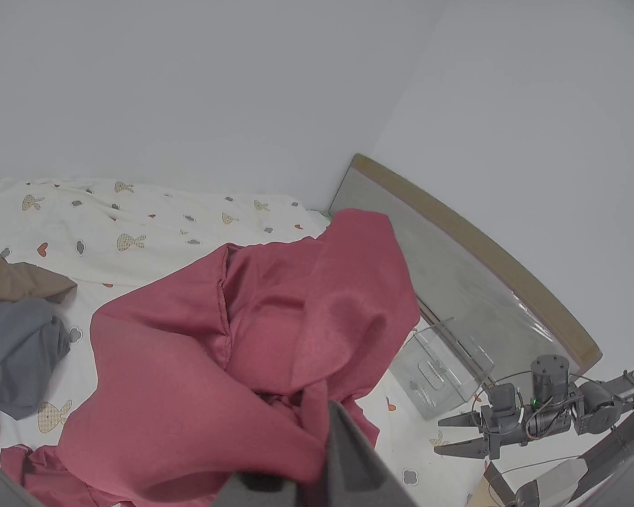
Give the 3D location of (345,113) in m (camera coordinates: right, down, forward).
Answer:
(0.155, -0.746, 1.166)

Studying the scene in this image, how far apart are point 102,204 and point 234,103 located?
0.636m

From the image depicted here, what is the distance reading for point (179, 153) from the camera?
84.5 cm

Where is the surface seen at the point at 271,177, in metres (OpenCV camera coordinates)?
(-0.227, -0.386, 1.165)

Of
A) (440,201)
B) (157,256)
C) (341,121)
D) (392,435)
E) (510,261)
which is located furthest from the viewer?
(341,121)

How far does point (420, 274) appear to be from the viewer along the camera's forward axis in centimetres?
102.2

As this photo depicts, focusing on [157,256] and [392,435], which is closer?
[392,435]

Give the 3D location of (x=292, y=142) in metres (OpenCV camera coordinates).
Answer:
(-0.118, -0.549, 1.113)

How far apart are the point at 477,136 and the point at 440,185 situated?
0.309 m

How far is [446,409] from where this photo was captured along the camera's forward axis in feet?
1.564

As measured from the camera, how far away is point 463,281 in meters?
0.865

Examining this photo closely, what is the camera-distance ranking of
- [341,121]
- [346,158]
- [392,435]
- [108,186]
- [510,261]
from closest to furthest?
[392,435]
[108,186]
[510,261]
[341,121]
[346,158]

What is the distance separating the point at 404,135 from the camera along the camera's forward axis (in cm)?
126.8

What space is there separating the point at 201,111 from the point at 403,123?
108.4 cm

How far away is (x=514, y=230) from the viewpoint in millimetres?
827

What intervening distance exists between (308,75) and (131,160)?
0.833 m

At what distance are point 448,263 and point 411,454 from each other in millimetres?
740

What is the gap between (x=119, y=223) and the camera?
57.2 centimetres

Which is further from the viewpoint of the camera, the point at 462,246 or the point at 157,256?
the point at 462,246

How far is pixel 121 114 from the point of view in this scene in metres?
0.635

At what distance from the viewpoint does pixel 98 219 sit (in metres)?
0.533

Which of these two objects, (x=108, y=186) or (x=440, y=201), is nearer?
(x=108, y=186)

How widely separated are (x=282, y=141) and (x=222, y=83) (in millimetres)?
383
